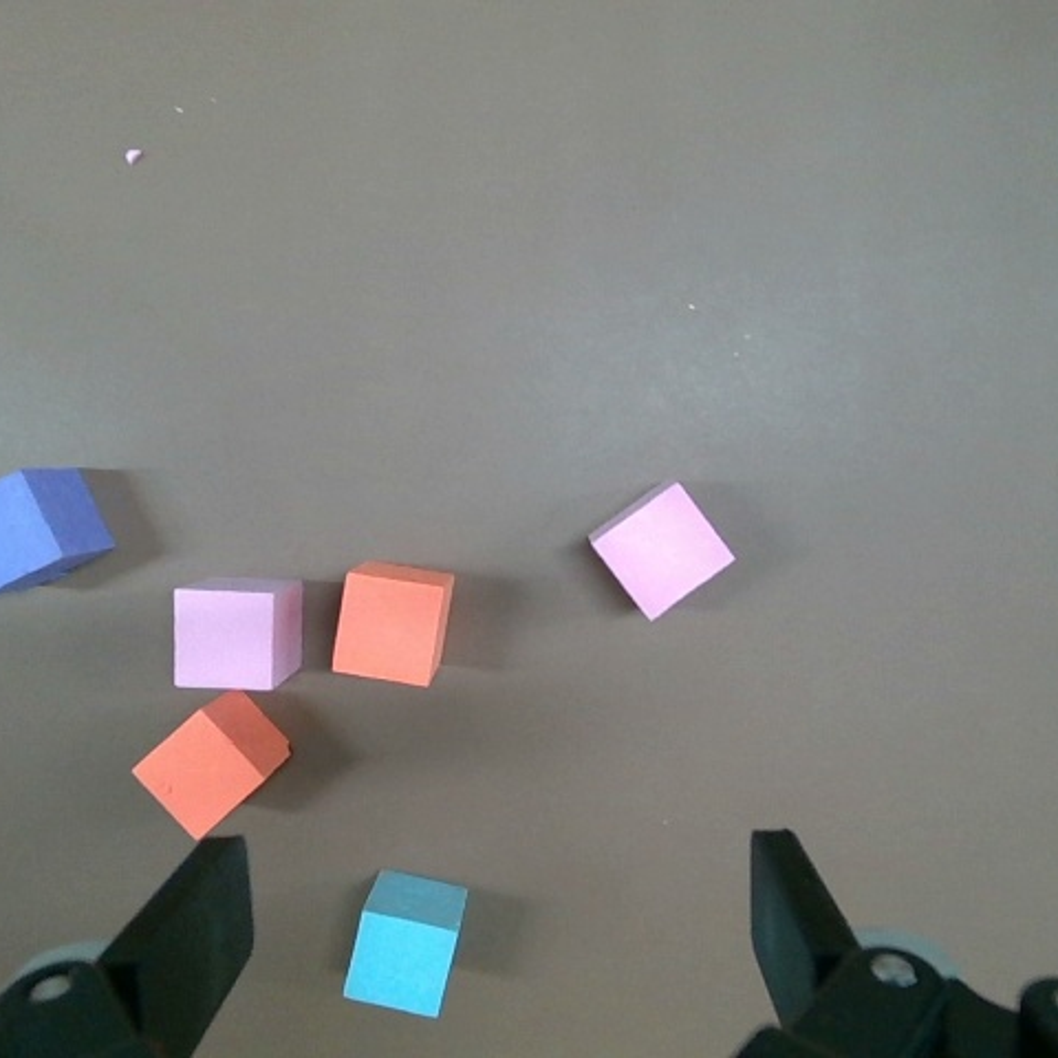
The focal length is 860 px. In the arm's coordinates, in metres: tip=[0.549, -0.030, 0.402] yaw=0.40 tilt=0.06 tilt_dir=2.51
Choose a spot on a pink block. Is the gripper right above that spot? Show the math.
Pink block: at (657, 545)
Going straight down, the gripper lands at: (556, 584)
Gap right in the picture ≈ 0.062 m
Gap up in the picture ≈ 0.030 m
Picture right, in the arm's axes = (cos(yaw), sin(yaw)) = (cos(0.40), sin(0.40)) = (0.921, 0.389)
Picture up, in the arm's axes = (-sin(yaw), cos(yaw)) = (-0.389, 0.921)
Move = gap right × picture right + gap up × picture up = 0.062 × (0.921, 0.389) + 0.030 × (-0.389, 0.921) = (0.045, 0.052) m
New position = tip + move = (0.549, -0.030) + (0.045, 0.052) = (0.594, 0.022) m
Distance to move = √(0.045² + 0.052²) = 0.069 m
Lined up (within 0.02 m)? 0.069 ≥ 0.02, so no
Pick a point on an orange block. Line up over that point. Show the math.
Orange block: at (217, 759)
Going straight down, the gripper lands at: (556, 584)
Gap right in the picture ≈ -0.207 m
Gap up in the picture ≈ -0.098 m
Picture right, in the arm's axes = (cos(yaw), sin(yaw)) = (cos(0.40), sin(0.40)) = (0.921, 0.389)
Picture up, in the arm's axes = (-sin(yaw), cos(yaw)) = (-0.389, 0.921)
Move = gap right × picture right + gap up × picture up = -0.207 × (0.921, 0.389) + (-0.098) × (-0.389, 0.921) = (-0.153, -0.171) m
New position = tip + move = (0.549, -0.030) + (-0.153, -0.171) = (0.396, -0.201) m
Distance to move = √((-0.153)² + (-0.171)²) = 0.229 m
Lined up to begin with (within 0.02 m)? 0.229 ≥ 0.02, so no
